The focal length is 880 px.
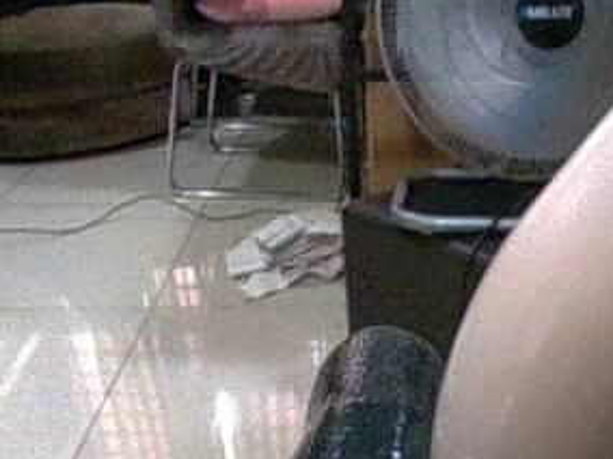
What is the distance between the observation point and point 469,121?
1114mm

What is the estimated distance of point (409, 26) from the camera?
1098 millimetres

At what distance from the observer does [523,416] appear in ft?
0.191

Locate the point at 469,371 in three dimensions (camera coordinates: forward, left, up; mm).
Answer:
(63, -12, -11)

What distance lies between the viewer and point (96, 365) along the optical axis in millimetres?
1453

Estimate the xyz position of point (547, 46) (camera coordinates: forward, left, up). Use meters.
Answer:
(1.085, -0.300, 0.229)

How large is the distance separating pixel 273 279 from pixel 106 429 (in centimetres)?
46.1

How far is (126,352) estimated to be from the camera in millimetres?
1479

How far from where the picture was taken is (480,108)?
1.109 meters

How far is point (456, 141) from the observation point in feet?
3.709

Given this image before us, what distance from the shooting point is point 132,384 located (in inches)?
54.89

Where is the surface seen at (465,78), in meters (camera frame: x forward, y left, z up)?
(1.102, -0.200, 0.188)

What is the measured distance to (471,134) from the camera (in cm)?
112.0
